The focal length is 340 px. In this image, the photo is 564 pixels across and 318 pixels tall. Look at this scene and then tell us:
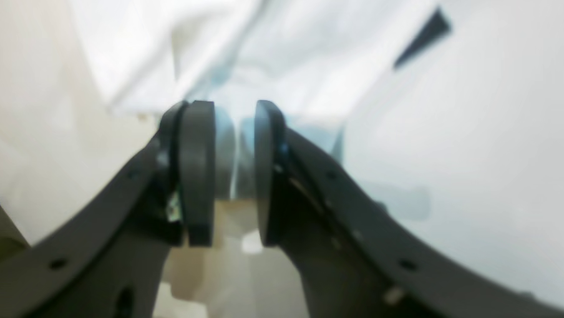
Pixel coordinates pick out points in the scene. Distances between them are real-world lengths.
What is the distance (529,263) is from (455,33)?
0.266ft

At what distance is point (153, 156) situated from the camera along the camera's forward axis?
88 mm

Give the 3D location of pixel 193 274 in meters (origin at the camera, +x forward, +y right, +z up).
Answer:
(0.165, -0.043, -0.056)

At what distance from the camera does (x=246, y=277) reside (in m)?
0.158

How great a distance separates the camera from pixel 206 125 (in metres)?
0.093

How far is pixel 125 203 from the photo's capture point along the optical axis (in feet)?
0.234

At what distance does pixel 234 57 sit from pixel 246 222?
0.071 meters

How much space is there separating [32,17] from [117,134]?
7.4cm

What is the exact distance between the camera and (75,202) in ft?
0.568

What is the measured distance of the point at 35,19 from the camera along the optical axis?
0.516 feet

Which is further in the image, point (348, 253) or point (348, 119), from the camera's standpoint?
point (348, 119)

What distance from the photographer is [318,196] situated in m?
0.077

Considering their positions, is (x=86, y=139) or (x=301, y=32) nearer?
(x=301, y=32)

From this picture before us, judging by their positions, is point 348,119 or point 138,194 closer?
point 138,194

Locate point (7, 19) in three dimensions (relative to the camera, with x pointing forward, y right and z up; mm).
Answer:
(161, -142, 72)

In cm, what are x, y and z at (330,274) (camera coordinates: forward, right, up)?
(7.5, 1.0, -2.4)

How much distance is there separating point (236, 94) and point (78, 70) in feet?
0.295

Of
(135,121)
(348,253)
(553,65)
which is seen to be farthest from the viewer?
(135,121)

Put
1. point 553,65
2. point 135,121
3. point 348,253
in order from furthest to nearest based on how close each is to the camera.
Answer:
point 135,121 → point 553,65 → point 348,253

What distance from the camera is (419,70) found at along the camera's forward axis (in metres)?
0.119

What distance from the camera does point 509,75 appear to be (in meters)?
0.114

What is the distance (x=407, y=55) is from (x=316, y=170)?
61 millimetres

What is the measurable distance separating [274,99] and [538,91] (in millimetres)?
84
